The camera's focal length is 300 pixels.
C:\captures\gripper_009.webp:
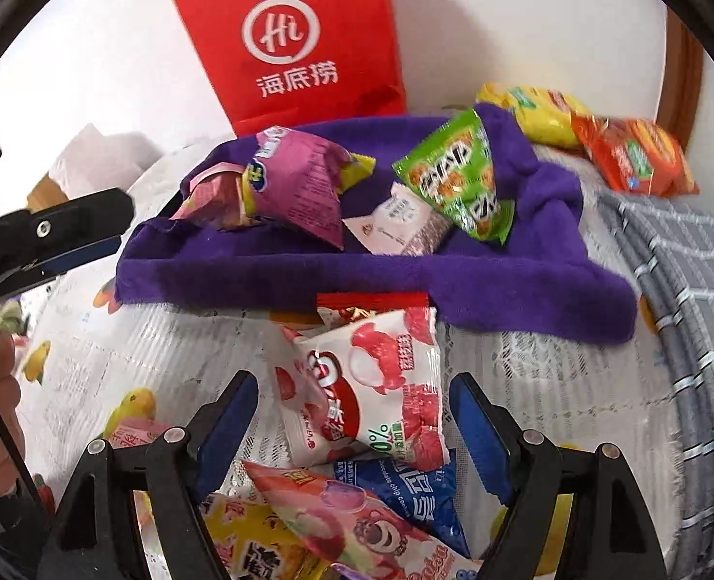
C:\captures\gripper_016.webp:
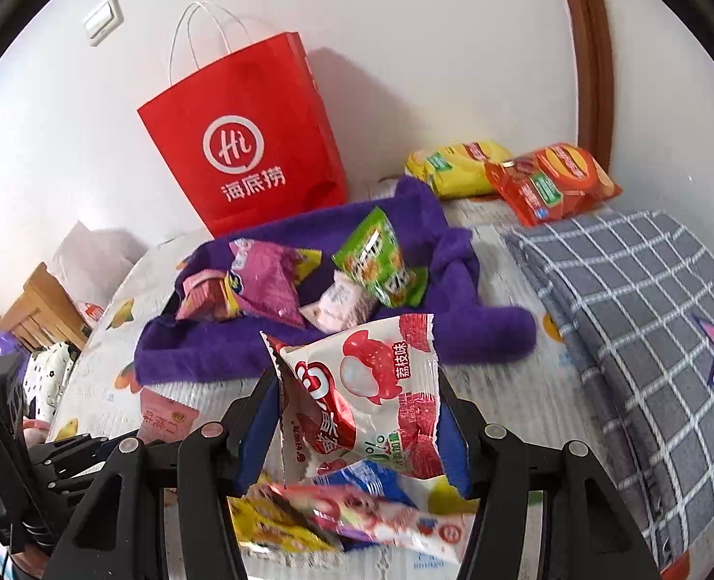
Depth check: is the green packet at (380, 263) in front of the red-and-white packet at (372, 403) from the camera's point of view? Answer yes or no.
no

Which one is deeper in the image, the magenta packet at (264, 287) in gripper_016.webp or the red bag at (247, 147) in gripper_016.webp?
the red bag

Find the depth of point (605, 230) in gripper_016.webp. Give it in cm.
23.0 cm

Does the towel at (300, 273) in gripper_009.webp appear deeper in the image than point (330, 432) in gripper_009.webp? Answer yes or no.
yes

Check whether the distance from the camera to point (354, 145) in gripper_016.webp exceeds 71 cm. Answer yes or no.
no

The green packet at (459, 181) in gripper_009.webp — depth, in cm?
16.1 cm

